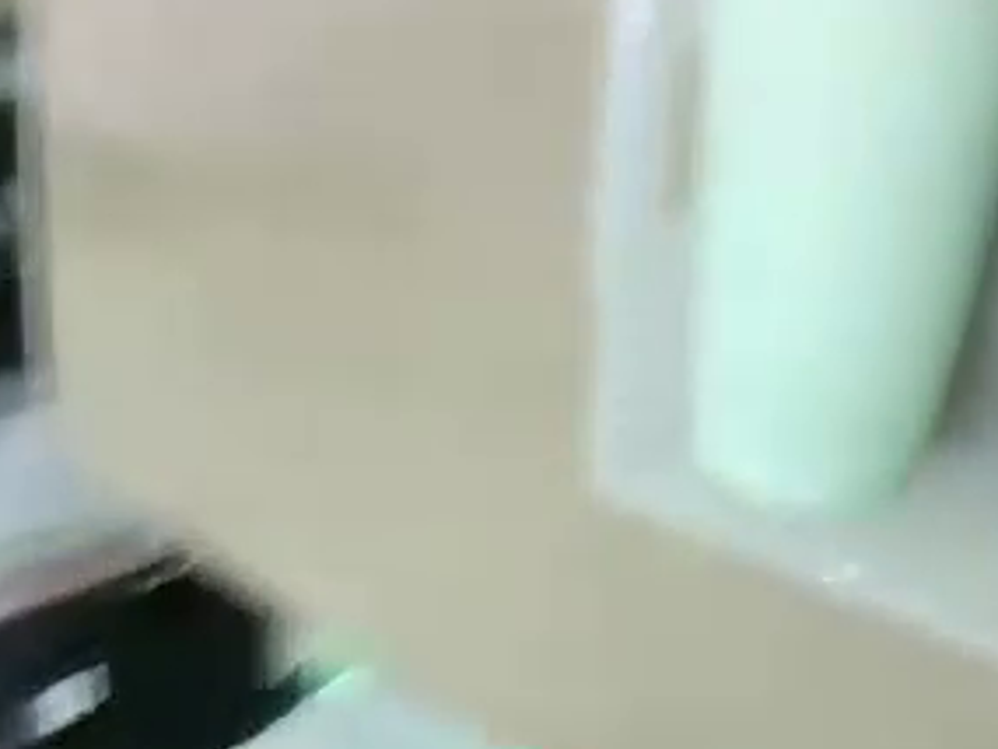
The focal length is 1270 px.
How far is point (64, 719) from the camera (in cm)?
200.9
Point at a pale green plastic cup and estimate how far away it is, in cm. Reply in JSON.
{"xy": [873, 12], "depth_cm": 26.4}
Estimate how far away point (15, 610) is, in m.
2.160
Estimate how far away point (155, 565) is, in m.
2.343
